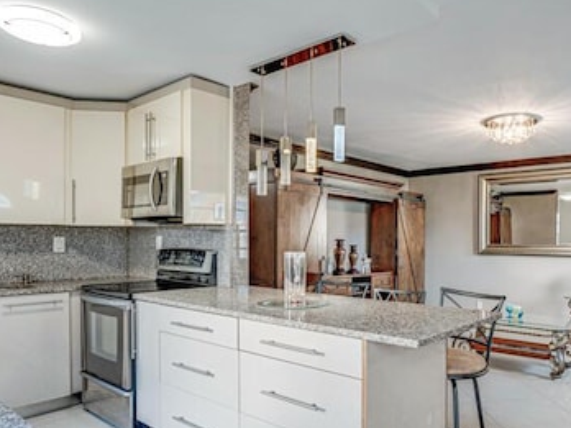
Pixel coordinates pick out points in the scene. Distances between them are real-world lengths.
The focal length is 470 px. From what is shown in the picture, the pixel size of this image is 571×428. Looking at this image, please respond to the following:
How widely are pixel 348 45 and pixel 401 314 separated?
54.6 inches

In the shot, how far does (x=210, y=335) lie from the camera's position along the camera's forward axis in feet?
7.91

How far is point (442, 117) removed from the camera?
12.7 ft

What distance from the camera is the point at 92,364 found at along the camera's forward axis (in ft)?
10.8

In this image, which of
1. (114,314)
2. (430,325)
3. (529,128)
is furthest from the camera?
(529,128)

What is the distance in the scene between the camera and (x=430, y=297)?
6.49m

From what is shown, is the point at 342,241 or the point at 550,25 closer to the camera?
the point at 550,25

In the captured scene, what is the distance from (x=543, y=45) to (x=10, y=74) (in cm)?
321

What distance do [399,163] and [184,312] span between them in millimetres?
4376

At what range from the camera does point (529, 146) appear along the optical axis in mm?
4862

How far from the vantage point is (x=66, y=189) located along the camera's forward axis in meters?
3.68

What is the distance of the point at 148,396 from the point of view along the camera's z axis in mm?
2862

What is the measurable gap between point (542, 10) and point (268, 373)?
2.06m

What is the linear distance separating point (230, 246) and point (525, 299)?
4.16 meters

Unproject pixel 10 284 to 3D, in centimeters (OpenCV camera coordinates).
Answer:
(-188, 50, 368)

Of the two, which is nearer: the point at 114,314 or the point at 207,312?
the point at 207,312

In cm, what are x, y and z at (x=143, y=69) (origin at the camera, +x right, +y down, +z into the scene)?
(-84, -88, 311)

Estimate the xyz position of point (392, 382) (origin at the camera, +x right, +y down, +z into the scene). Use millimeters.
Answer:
(426, 664, 1787)

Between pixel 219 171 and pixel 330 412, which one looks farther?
pixel 219 171

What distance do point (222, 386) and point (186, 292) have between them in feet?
2.54

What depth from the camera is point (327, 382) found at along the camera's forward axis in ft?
5.96

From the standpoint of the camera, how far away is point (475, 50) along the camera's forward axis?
2495 millimetres

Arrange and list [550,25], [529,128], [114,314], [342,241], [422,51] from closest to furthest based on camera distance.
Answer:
[550,25] → [422,51] → [114,314] → [529,128] → [342,241]
